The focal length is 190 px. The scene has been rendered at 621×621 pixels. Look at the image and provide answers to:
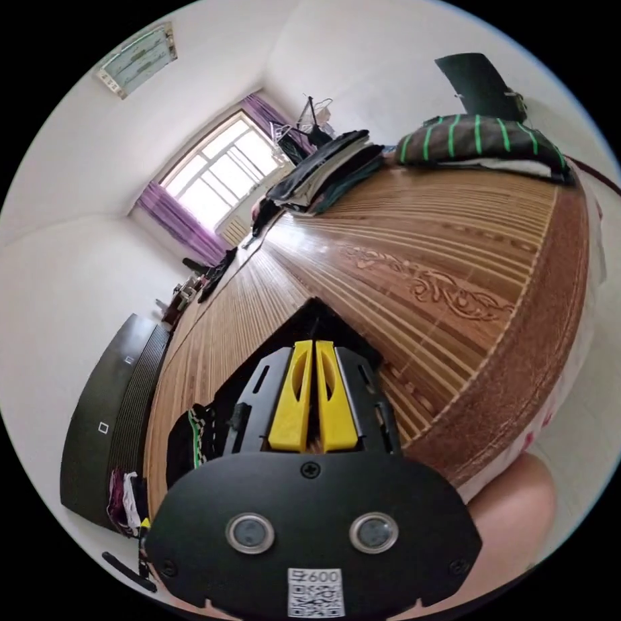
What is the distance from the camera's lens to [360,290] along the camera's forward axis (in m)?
0.30

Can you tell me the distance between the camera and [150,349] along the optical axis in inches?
64.08

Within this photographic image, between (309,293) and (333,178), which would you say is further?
(333,178)

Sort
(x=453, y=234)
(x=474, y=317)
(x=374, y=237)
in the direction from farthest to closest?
(x=374, y=237)
(x=453, y=234)
(x=474, y=317)

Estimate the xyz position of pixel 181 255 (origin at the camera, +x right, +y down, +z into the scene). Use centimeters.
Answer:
(-279.8, -122.7, 350.3)

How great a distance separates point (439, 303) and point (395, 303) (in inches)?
2.33

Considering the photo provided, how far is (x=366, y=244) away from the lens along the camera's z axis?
35.2 centimetres

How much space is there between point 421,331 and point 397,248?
0.15 meters

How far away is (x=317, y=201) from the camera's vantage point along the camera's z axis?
26.16 inches

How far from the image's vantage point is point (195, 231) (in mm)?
3457

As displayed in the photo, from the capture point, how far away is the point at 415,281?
0.23 m

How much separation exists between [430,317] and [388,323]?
0.06 meters

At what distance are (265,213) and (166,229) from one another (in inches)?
142.41

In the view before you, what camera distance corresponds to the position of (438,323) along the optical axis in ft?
0.59

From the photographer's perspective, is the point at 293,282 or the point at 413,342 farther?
the point at 293,282

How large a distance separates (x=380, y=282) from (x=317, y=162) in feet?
2.03

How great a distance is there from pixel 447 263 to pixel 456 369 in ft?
0.44

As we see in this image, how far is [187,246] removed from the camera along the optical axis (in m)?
3.48

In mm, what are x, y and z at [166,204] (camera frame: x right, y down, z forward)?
(-3103, -2343, 3073)

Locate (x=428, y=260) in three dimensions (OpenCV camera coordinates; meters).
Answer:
(0.162, -0.071, 0.228)

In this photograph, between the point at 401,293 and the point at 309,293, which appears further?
the point at 309,293

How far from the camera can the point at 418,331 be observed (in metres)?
0.20

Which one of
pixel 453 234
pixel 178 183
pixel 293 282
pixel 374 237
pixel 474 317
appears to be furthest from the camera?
pixel 178 183
